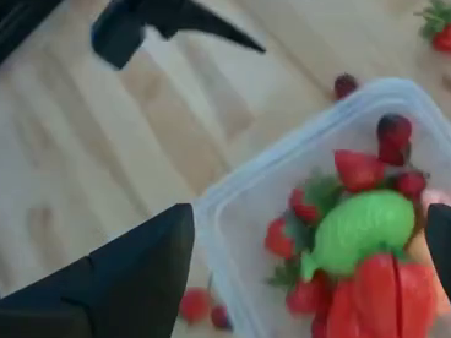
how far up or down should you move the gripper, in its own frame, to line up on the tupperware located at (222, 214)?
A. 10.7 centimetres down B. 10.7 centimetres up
A
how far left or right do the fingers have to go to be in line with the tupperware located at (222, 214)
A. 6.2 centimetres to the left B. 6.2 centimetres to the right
A
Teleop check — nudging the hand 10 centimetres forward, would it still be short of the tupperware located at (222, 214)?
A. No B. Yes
B
